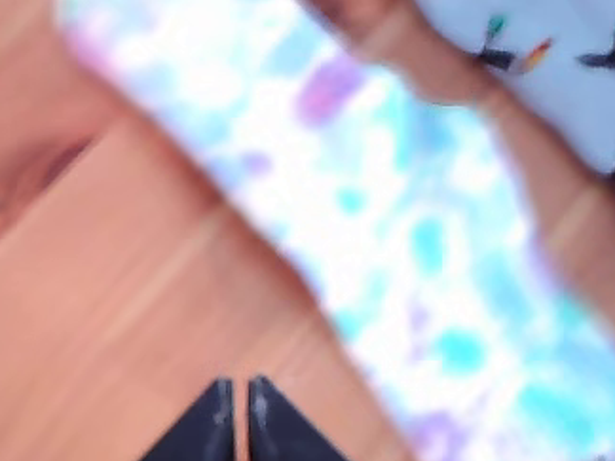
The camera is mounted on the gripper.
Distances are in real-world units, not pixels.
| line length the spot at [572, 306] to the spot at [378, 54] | 111 millimetres |
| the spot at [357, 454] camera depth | 279 millimetres |
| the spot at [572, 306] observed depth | 301 millimetres |
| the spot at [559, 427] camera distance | 286 millimetres |
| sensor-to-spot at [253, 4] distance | 284 millimetres |
